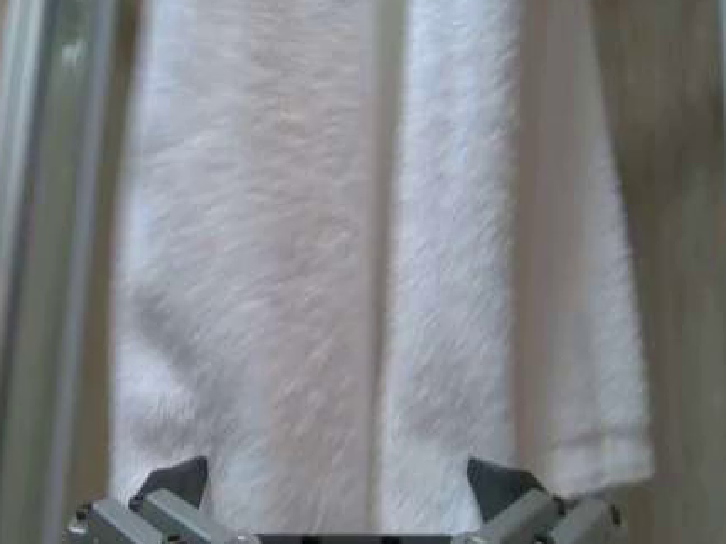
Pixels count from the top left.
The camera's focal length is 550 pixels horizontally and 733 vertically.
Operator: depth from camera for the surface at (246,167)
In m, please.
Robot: 0.230 metres
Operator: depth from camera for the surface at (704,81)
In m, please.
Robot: 0.743 metres
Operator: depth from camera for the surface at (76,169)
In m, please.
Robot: 0.445 metres
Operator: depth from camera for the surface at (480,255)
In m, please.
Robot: 0.231 metres
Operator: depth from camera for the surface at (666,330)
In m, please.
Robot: 0.747 metres
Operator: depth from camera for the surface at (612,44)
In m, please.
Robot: 0.844 metres
